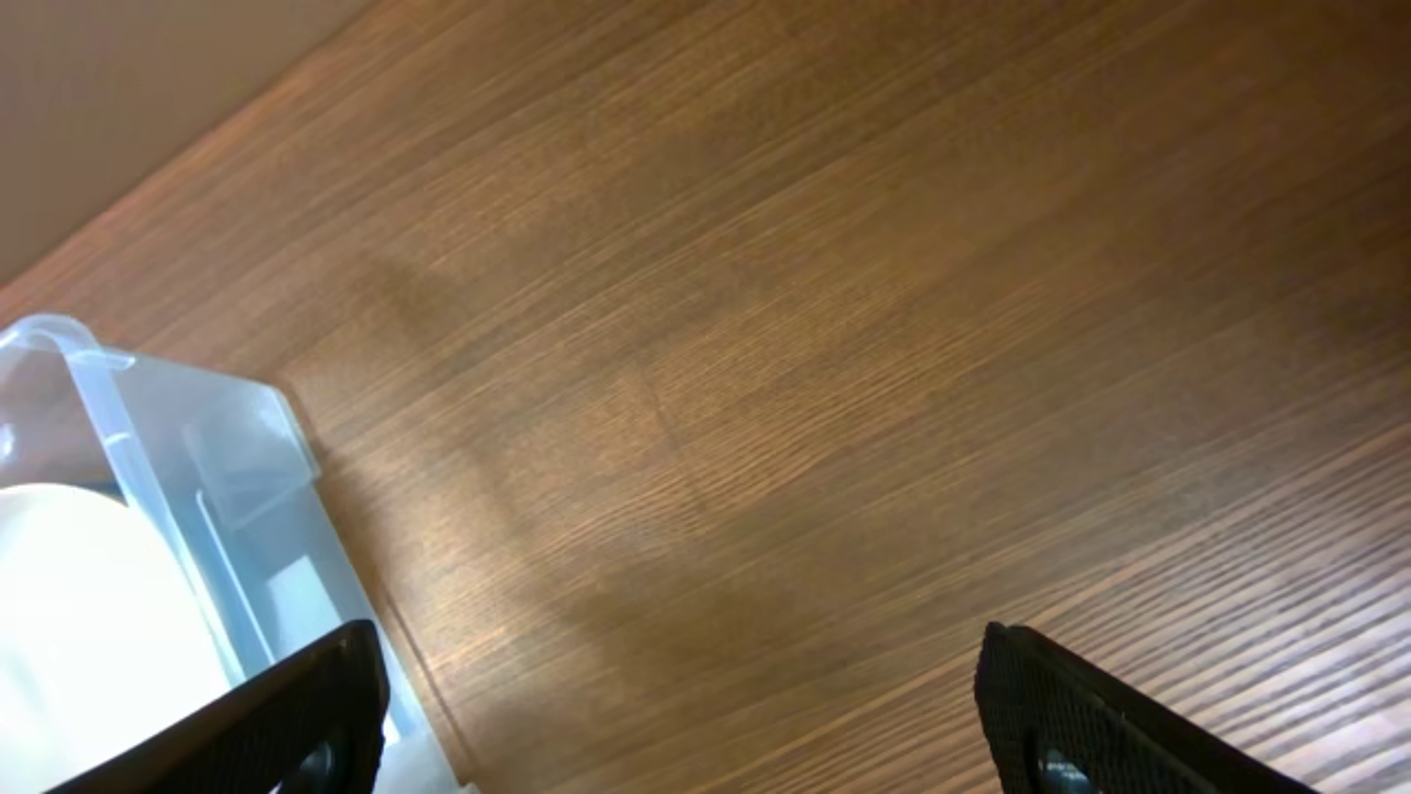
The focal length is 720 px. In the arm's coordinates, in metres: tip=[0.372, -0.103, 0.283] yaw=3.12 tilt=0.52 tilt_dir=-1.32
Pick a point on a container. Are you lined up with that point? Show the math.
Container: at (173, 437)
Where the gripper would land: (783, 498)
Gap right in the picture ≈ -0.283 m
Gap up in the picture ≈ 0.030 m
Picture right, in the arm's axes = (cos(yaw), sin(yaw)) = (cos(3.12), sin(3.12)) = (-1.000, 0.022)
Picture up, in the arm's axes = (-sin(yaw), cos(yaw)) = (-0.022, -1.000)
Move = gap right × picture right + gap up × picture up = -0.283 × (-1.000, 0.022) + 0.030 × (-0.022, -1.000) = (0.282, -0.036) m
New position = tip + move = (0.372, -0.103) + (0.282, -0.036) = (0.654, -0.139) m
Length of the move = √(0.282² + (-0.036)²) = 0.284 m
Lined up (within 0.02 m)? 0.284 ≥ 0.02, so no
